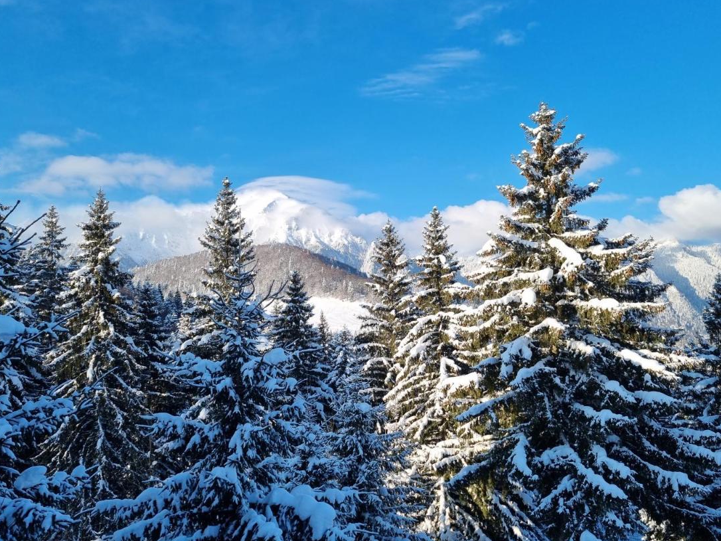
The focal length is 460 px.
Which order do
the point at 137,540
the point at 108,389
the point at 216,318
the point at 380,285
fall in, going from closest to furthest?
the point at 137,540, the point at 216,318, the point at 108,389, the point at 380,285

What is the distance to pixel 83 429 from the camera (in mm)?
19557

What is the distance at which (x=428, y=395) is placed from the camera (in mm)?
19857

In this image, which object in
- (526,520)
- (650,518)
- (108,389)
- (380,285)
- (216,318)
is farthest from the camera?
(380,285)

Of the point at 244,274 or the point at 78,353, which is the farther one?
the point at 78,353

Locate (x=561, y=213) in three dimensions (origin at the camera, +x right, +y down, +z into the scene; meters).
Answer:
(5.84, -1.66, 13.43)

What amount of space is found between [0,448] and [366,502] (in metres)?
8.78

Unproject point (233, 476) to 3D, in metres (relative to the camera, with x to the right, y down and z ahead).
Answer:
(-1.93, 3.13, 7.11)

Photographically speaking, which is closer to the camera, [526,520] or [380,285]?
[526,520]

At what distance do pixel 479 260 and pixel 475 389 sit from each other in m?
4.10

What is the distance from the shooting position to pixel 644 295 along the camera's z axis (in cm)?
1439

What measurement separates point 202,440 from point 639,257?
1587 centimetres

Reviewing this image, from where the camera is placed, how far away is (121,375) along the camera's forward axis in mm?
21022

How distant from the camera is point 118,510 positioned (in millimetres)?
7428

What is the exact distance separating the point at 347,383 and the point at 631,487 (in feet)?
24.9

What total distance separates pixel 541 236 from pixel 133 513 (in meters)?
12.1

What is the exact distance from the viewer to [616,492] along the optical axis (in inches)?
429

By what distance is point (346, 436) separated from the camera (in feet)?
41.3

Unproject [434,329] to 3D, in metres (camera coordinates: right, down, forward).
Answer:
(3.19, 2.53, 20.04)

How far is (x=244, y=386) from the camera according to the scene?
27.2 feet

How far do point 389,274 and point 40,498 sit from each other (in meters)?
21.1

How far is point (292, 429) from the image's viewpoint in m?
8.39
